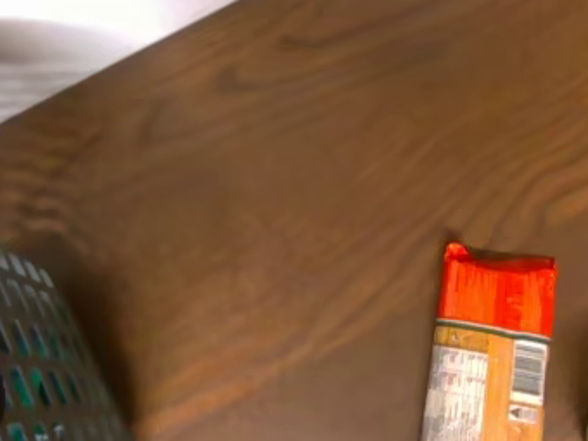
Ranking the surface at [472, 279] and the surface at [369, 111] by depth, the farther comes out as the surface at [369, 111].
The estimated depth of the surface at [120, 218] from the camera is 531 millimeters.
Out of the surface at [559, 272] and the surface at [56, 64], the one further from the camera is the surface at [56, 64].
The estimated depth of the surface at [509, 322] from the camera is 426 millimeters.
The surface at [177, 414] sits 479 millimeters from the camera.
